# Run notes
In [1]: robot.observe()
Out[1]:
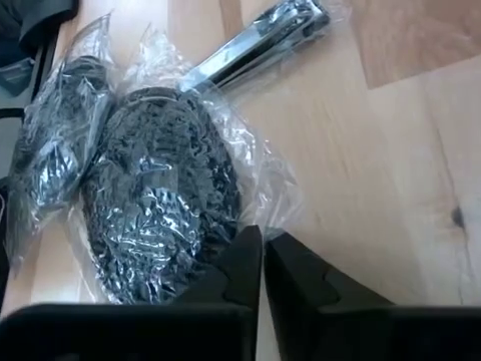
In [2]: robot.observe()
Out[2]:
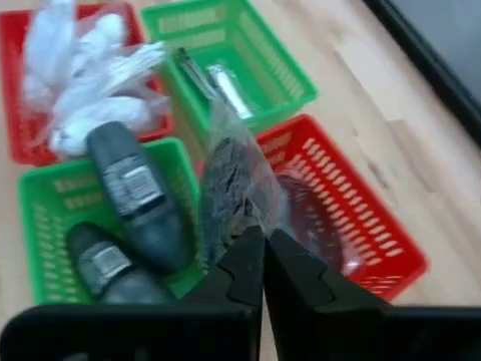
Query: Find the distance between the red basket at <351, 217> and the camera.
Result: 27.9 cm
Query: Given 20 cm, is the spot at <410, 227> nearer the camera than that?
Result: no
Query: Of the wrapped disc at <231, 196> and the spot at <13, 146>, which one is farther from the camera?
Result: the spot at <13, 146>
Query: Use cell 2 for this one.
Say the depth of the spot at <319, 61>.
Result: 39.9 cm
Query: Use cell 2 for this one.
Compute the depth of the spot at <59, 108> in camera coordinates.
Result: 22.9 cm
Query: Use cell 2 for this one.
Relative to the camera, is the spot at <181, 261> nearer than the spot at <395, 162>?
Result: yes
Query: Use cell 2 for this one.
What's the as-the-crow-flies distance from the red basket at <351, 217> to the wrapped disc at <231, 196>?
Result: 18.6 cm
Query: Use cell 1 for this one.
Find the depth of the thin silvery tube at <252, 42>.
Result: 12.7 cm
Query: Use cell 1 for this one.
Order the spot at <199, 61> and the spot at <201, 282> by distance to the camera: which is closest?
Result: the spot at <201, 282>
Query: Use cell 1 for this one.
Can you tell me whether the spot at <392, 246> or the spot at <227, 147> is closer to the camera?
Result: the spot at <392, 246>
